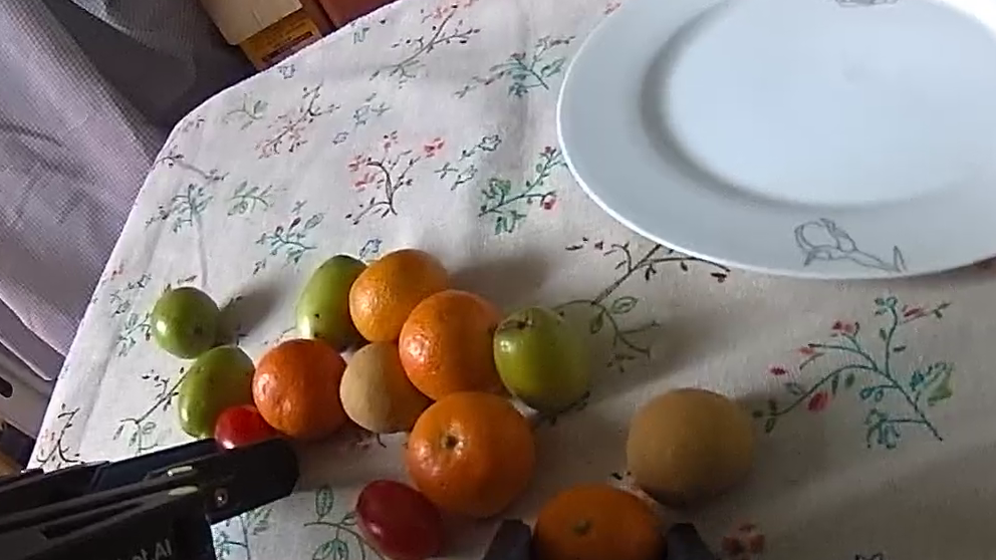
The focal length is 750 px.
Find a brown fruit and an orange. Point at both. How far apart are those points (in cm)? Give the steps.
Brown fruit: at (690, 444), depth: about 16.3 cm
Orange: at (472, 449), depth: about 17.9 cm
Offset across the image: about 5.1 cm
Depth offset = 17.9 - 16.3 = 1.6 cm
Distance = sqrt(offset across the image^2 + depth offset^2) = sqrt(5.1^2 + 1.6^2) = 5.3 cm
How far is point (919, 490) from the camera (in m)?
0.16
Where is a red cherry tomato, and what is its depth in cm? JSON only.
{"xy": [400, 521], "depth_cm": 18.4}
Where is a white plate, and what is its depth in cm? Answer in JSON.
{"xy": [812, 104], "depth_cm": 23.7}
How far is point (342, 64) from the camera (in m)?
0.38
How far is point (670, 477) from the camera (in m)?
0.17
